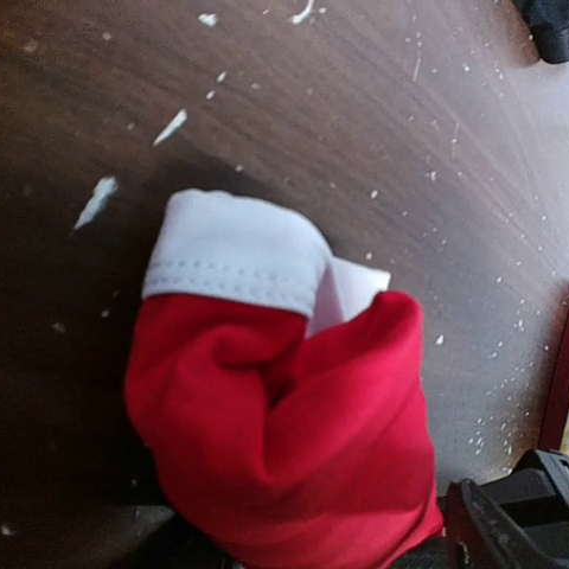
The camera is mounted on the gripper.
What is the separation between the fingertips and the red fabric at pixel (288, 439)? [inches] Approx. 1.6 inches
